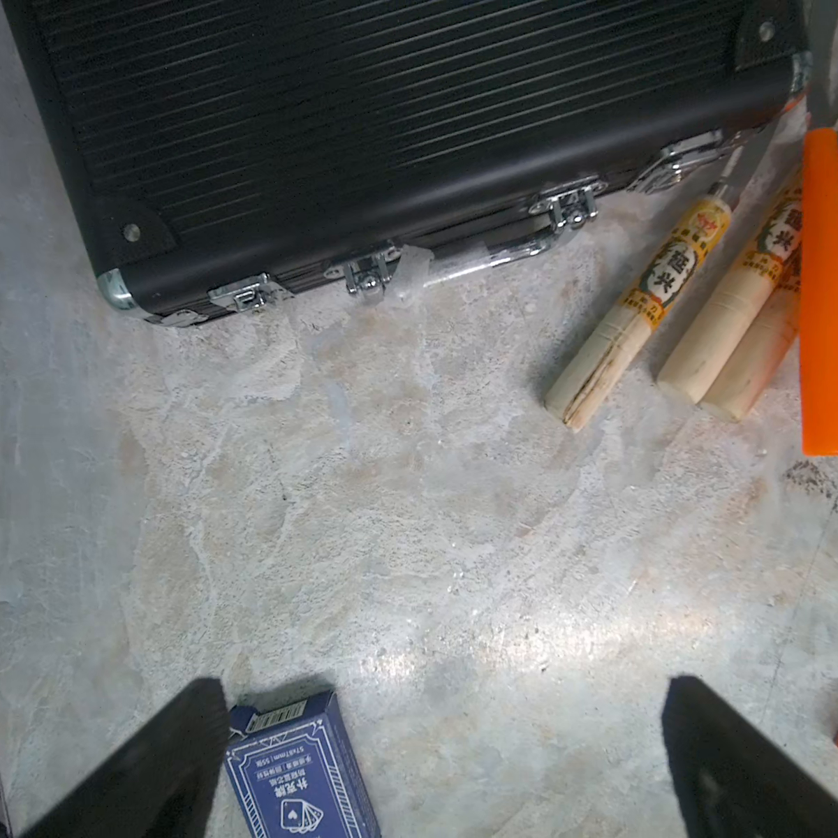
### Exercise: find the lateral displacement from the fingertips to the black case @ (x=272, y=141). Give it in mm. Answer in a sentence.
Compared with the fingertips, the black case @ (x=272, y=141) sits off to the side by 65 millimetres left.

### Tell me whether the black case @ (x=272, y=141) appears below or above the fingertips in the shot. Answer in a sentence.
In the shot, the black case @ (x=272, y=141) is above the fingertips.

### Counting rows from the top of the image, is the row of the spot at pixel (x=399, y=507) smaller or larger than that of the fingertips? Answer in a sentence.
The row number is smaller for the spot at pixel (x=399, y=507).

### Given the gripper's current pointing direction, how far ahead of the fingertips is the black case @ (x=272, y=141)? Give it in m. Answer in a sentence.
Counting only the direction the gripper points, the black case @ (x=272, y=141) is ahead of the jaw tips by 0.145 metres.

